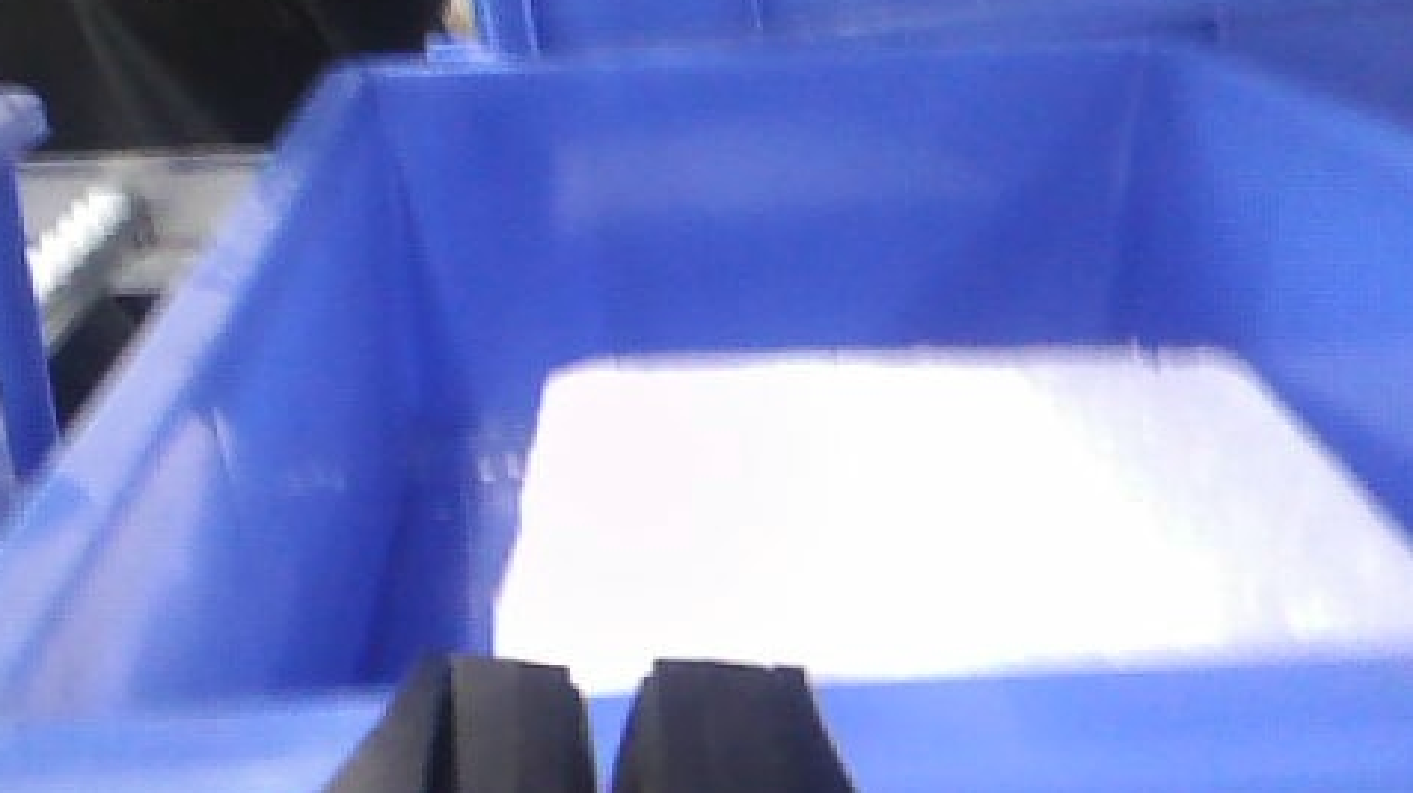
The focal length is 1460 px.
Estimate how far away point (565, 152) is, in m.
0.609
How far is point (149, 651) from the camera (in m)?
0.257
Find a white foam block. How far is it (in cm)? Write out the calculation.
Location: (1034, 509)
Edge pixels: (522, 530), (1361, 491)
Span in the image = √((1361 − 522)² + (530 − 491)²) = 840 px
Real span ≈ 23.6 cm
Distance from the camera = focal length × real span ÷ span in the image = 1460 × 23.6 ÷ 840 = 41.0 cm
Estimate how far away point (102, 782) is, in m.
0.178
